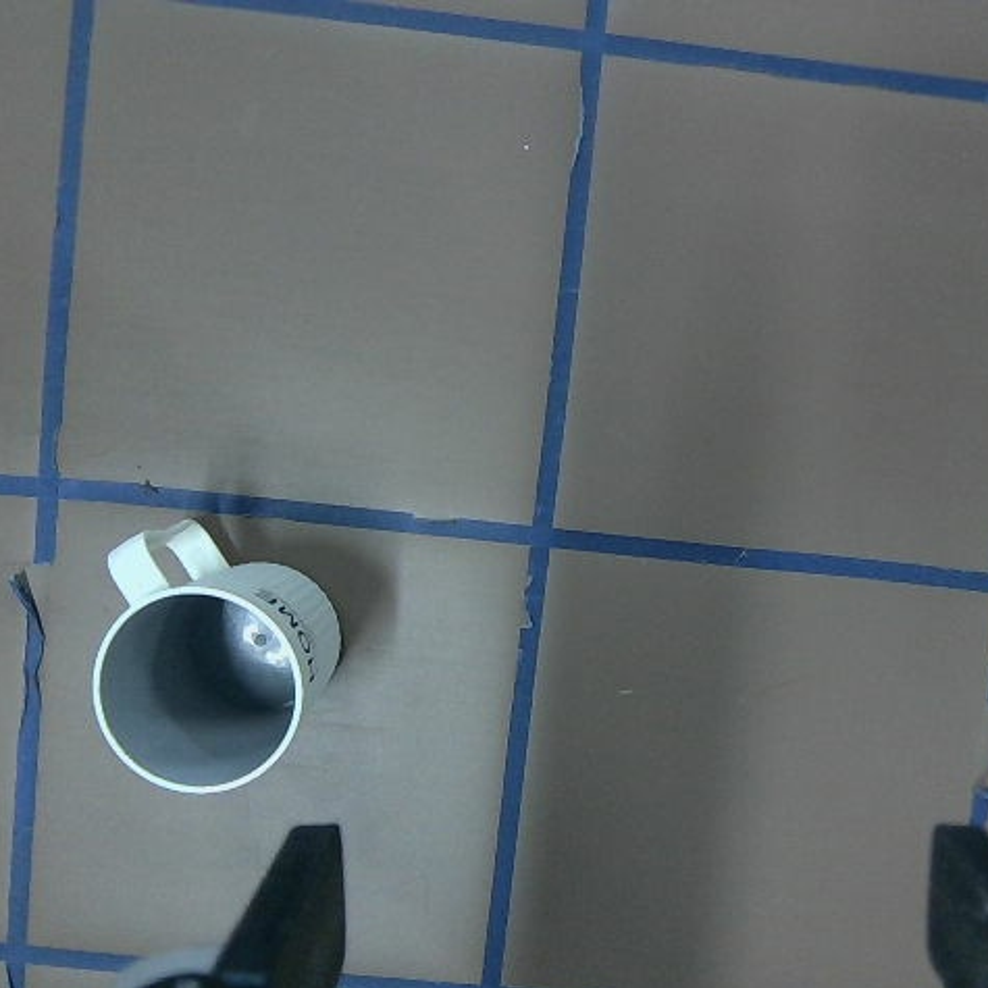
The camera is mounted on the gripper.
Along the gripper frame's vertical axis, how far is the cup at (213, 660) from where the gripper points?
Down by 0.052 metres.
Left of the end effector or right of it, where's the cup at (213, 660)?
Left.
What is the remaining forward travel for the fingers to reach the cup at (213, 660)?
0.305 metres.
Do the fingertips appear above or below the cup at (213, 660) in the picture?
Below.
